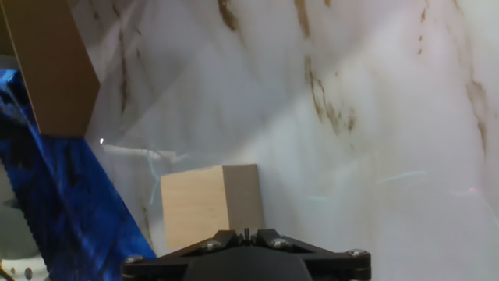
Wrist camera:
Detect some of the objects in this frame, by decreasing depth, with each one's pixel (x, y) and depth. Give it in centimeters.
brown cardboard box: [61, 82]; 37.5 cm
blue plastic packet: [81, 228]; 36.1 cm
wooden block: [199, 204]; 26.8 cm

